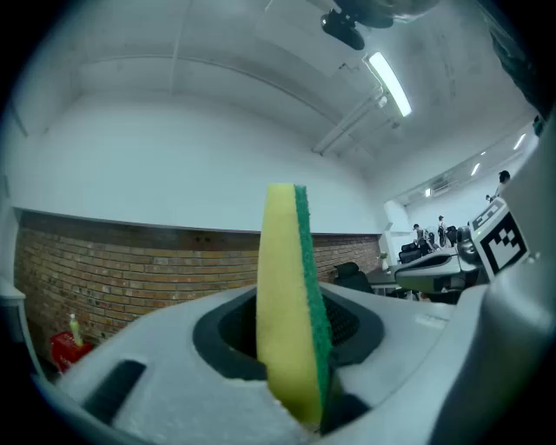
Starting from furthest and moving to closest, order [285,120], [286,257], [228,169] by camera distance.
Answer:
1. [285,120]
2. [228,169]
3. [286,257]

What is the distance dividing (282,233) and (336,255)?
172.2 centimetres

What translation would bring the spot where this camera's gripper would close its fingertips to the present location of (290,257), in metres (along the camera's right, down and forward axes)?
(-0.002, -0.029, -0.026)

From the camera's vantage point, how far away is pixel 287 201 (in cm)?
11.0

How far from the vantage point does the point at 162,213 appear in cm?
67.9

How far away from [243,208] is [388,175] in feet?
10.242

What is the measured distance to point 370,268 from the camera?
1.993 m

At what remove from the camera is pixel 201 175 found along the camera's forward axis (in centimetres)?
89.0

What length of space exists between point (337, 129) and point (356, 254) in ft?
6.193

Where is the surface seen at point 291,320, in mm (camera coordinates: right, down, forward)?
(5, 56, 63)

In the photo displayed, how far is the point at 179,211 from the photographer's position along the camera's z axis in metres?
0.742

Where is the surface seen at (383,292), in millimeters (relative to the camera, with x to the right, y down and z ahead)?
(1891, 1334, 1895)

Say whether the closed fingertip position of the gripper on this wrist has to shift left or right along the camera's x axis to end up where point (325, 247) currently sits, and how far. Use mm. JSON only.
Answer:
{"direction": "right", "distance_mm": 524}

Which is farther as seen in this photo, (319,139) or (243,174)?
(319,139)

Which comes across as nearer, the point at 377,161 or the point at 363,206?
the point at 363,206

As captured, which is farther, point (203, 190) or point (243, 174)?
point (243, 174)

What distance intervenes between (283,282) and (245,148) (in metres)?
1.410

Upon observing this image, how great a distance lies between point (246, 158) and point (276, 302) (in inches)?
51.71

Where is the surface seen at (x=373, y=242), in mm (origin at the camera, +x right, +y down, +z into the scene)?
(1852, 431, 2331)

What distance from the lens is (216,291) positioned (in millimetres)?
826

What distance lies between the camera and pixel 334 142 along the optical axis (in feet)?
5.807

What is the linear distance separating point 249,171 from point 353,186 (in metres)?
1.979

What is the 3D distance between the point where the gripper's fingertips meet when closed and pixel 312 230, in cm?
124.2

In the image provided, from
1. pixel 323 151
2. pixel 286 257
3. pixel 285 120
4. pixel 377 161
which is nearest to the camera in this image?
pixel 286 257

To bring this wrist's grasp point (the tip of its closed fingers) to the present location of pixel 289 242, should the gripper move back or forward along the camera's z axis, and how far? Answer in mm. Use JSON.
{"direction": "back", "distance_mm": 20}

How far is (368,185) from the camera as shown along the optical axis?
2731 millimetres

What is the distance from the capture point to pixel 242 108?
54.41 inches
